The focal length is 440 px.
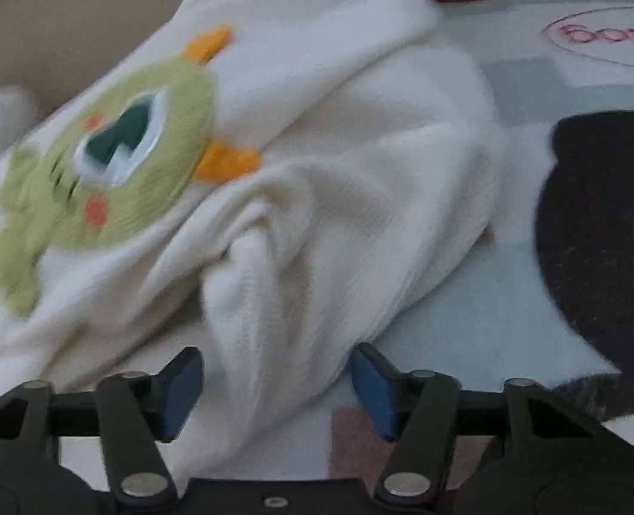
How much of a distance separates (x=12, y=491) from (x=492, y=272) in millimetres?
176

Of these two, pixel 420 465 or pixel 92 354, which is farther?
pixel 92 354

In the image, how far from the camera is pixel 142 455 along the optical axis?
0.06 meters

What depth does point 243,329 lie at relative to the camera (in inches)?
4.67

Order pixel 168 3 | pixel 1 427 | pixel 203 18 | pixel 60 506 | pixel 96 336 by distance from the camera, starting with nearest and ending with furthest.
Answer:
pixel 60 506 → pixel 1 427 → pixel 96 336 → pixel 203 18 → pixel 168 3

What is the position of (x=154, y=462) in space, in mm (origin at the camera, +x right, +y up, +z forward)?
(-25, -32, 60)

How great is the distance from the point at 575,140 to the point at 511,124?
0.04 metres

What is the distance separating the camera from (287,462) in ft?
0.49

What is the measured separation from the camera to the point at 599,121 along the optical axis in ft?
0.66

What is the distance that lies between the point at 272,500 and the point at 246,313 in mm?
67

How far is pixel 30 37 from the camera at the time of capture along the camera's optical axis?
13.29 inches

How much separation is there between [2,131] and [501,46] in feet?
1.36

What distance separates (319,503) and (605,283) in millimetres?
157

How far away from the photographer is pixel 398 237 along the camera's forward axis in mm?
155

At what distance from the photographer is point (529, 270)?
17.1 centimetres

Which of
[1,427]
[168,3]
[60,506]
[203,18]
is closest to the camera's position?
[60,506]

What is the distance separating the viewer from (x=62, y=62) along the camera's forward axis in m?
0.37

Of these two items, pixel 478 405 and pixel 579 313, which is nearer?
pixel 478 405

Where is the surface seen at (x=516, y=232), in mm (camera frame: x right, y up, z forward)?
(88, 11, 182)

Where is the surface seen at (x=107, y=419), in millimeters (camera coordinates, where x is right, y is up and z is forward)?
(-38, -30, 71)

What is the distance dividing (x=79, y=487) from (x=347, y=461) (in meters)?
0.11

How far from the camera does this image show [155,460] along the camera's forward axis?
2.38 inches

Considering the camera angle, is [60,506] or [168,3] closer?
[60,506]
